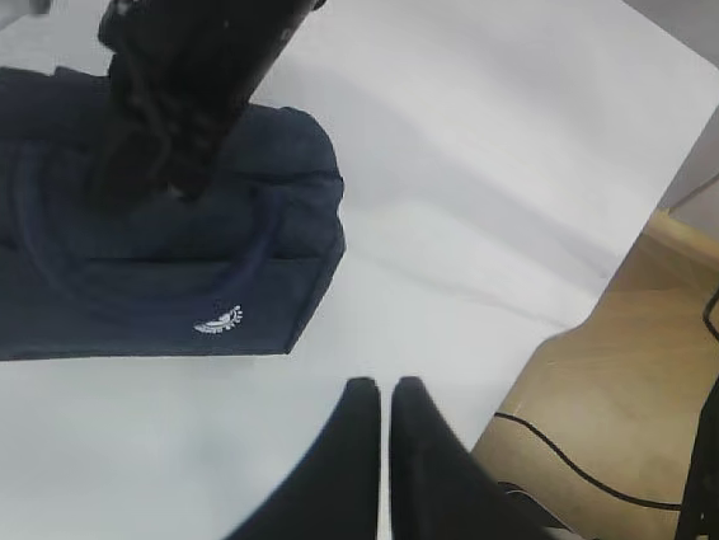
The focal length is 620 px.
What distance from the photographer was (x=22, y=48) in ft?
1.91

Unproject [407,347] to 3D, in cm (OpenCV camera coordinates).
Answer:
(4.1, 6.7, 54.3)

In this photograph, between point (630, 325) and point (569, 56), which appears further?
point (630, 325)

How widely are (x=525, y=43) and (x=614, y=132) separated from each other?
0.14 m

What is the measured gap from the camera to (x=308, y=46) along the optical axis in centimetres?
63.8

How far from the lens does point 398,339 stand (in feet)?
1.78

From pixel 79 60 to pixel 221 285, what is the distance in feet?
1.18

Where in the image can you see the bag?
(146, 264)

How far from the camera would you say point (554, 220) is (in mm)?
617

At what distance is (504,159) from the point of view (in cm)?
63.2

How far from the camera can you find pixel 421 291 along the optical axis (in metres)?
0.56

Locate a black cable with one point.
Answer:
[574,466]

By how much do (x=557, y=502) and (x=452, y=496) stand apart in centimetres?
129.6

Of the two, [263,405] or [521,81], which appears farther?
[521,81]

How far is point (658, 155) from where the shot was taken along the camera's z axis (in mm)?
671

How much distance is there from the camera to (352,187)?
0.59m

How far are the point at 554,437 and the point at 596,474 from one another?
0.11 metres

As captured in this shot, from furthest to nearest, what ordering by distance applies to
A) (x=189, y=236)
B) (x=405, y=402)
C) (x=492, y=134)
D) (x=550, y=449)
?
(x=550, y=449)
(x=492, y=134)
(x=189, y=236)
(x=405, y=402)

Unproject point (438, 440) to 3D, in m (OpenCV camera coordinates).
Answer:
(0.012, 0.025, 0.092)
